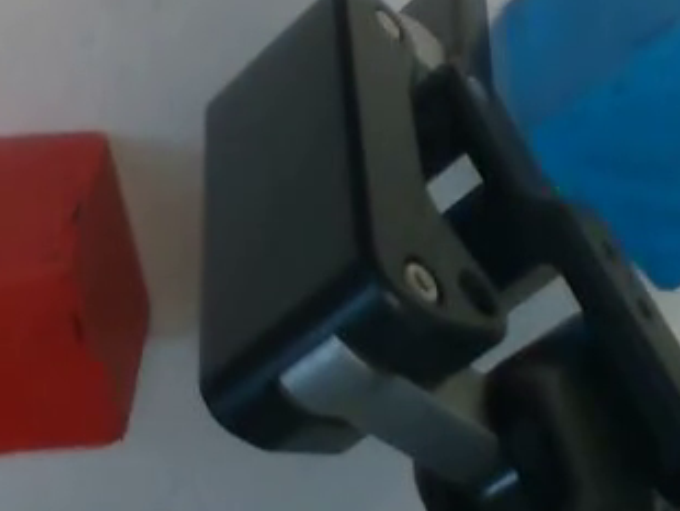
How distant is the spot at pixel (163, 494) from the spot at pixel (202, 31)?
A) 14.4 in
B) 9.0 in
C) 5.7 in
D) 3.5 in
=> C)
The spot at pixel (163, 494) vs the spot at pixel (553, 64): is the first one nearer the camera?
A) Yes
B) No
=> B)
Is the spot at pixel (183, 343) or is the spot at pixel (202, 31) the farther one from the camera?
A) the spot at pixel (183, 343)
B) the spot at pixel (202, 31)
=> A)
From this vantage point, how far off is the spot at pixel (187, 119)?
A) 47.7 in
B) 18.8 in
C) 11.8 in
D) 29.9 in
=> C)
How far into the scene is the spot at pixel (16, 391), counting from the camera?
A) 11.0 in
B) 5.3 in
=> A)
